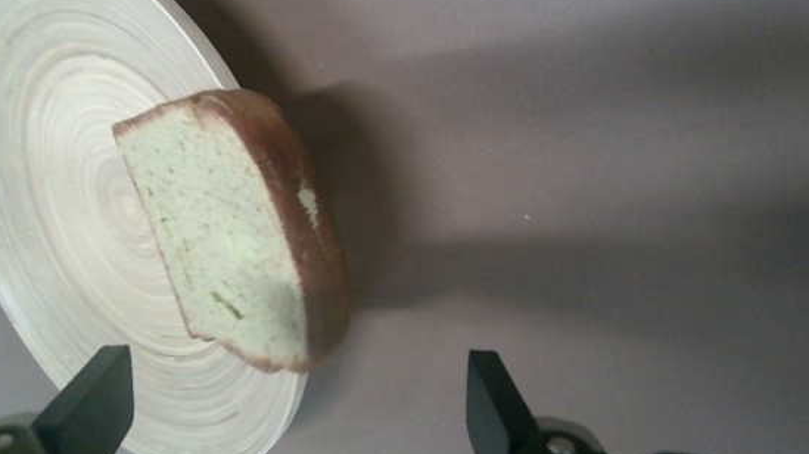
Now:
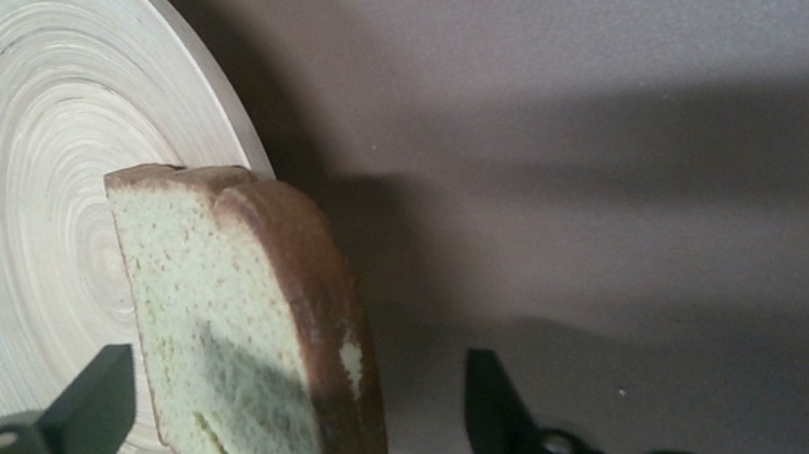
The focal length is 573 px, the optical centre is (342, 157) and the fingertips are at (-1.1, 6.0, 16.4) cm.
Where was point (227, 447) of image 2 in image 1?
[237, 304]
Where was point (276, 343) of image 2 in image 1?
[254, 200]
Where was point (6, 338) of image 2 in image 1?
[50, 291]
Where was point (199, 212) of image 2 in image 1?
[188, 123]
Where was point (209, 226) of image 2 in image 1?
[196, 130]
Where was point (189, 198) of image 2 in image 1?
[179, 114]
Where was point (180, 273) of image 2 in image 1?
[182, 180]
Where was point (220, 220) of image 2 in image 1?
[203, 122]
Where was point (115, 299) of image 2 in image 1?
[137, 237]
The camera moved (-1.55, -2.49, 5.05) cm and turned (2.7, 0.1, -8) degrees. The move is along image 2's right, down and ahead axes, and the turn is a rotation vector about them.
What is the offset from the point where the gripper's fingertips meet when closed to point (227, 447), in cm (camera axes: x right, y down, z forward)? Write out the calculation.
Match in image 1: (237, 304)
Lens distortion: small
Without the rotation = (237, 304) rotated by (-2.7, -0.1, 8) degrees = (213, 317)
Disparity in y = 317 - 447 = -130 px
Pixels from centre = 317 - 157 = 160 px
Depth = (focal length * move down - pixels from centre * move ahead) / disparity = (573 * (-2.49) - 160 * 5.05) / (-130) = (-1426.77 - 808) / (-130) = -2234.77 / (-130) = 17.2 cm
Right of the camera = (x - centre x) * depth / focal length = (227 - 342) * 17.2 / 573 = -3.5 cm
Down from the camera = (y - centre y) * depth / focal length = (447 - 157) * 17.2 / 573 = 8.7 cm
From the fingertips = (right, down, depth) - fingertips = (-3.5, 8.7, 17.2) - (-1.1, 6.0, 16.4) = (-2.4, 2.7, 0.8) cm
Between the fingers? no
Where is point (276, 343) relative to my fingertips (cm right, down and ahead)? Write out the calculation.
Match in image 1: (254, 200)
Lens distortion: small
Without the rotation = (254, 200) rotated by (-2.7, -0.1, 8) degrees = (246, 214)
Disparity in y = 214 - 343 = -129 px
Pixels from centre = 214 - 157 = 57 px
Depth = (focal length * move down - pixels from centre * move ahead) / disparity = (573 * (-2.49) - 57 * 5.05) / (-129) = (-1426.77 - 287.85) / (-129) = -1714.62 / (-129) = 13.3 cm
Right of the camera = (x - centre x) * depth / focal length = (276 - 342) * 13.3 / 573 = -1.5 cm
Down from the camera = (y - centre y) * depth / focal length = (343 - 157) * 13.3 / 573 = 4.3 cm
From the fingertips = (right, down, depth) - fingertips = (-1.5, 4.3, 13.3) - (-1.1, 6.0, 16.4) = (-0.4, -1.7, -3.1) cm
Between the fingers? no
